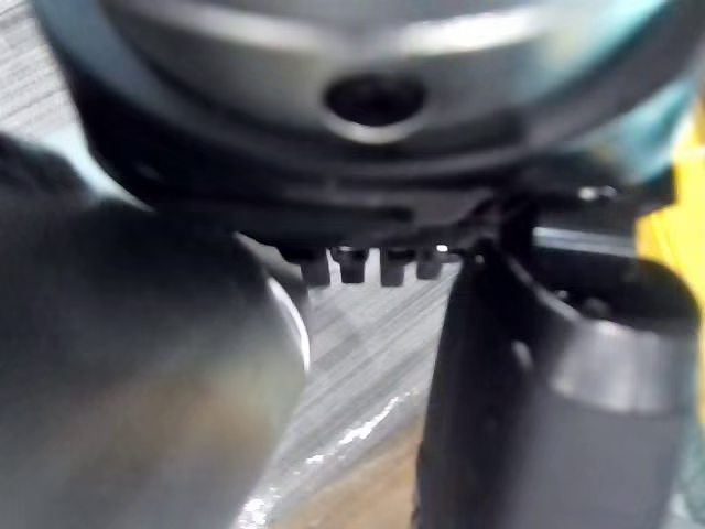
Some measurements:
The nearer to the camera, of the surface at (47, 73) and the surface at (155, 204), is the surface at (155, 204).
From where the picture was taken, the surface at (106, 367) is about 62 mm away.
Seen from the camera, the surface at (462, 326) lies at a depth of 64 mm.
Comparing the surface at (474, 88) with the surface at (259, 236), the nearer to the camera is the surface at (474, 88).
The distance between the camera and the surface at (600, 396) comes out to 45 mm.
